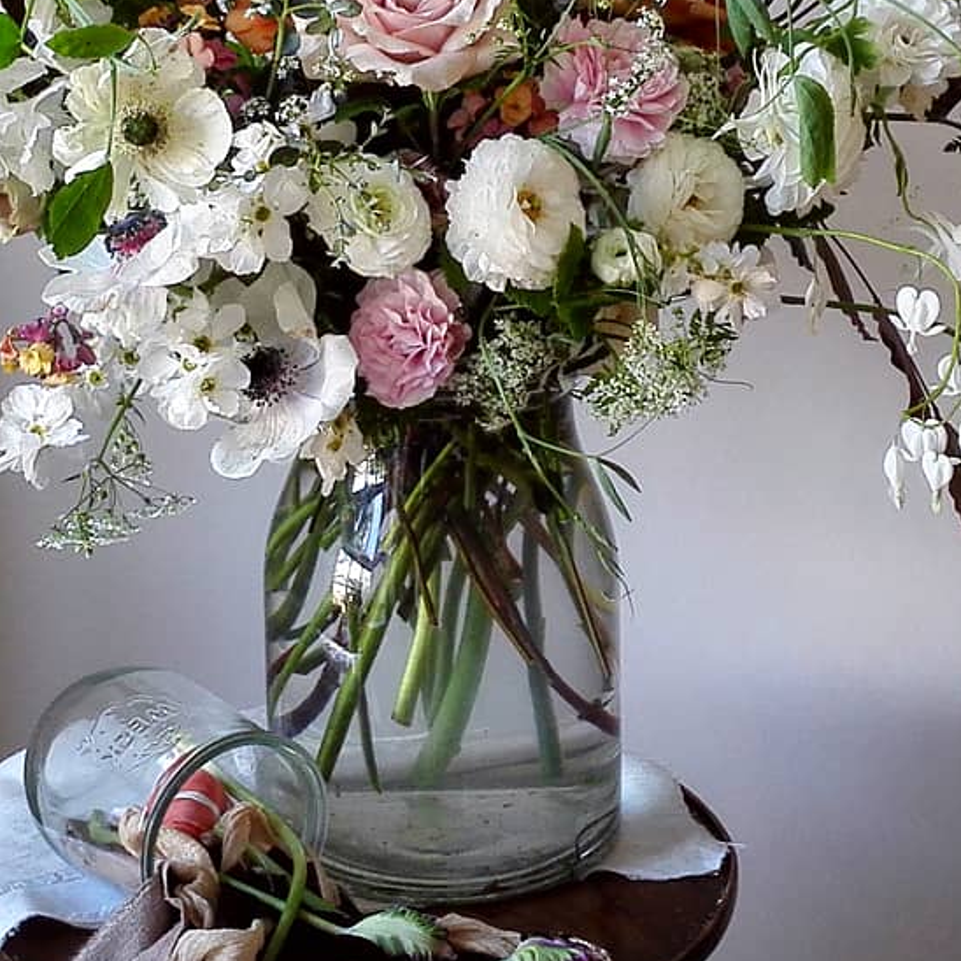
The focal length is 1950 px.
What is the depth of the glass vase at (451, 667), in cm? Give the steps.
Opposite edges: (407, 441), (407, 902)
Actual size ≈ 23.8 cm
Size in the image = 902 − 441 = 461 px
Distance = focal length × actual size / size in the image = 1950 × 23.8 / 461 = 100.7 cm
